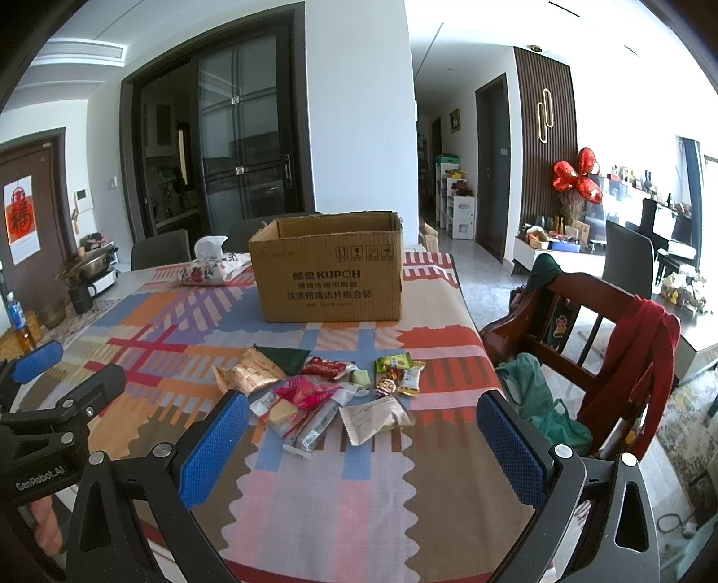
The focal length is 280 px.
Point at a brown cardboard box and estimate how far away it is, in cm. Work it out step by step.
Pixel: (320, 268)
Edge pixels: (253, 270), (402, 265)
Apparent span = √((402 - 253)² + (270 - 265)²) = 149 px
True span ≈ 22.4 cm
Depth = focal length × true span / apparent span = 280 × 22.4 / 149 = 42.1 cm
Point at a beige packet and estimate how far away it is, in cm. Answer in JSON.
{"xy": [385, 414], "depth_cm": 24.8}
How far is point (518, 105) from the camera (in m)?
1.655
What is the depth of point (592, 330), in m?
0.406
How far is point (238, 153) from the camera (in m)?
1.421
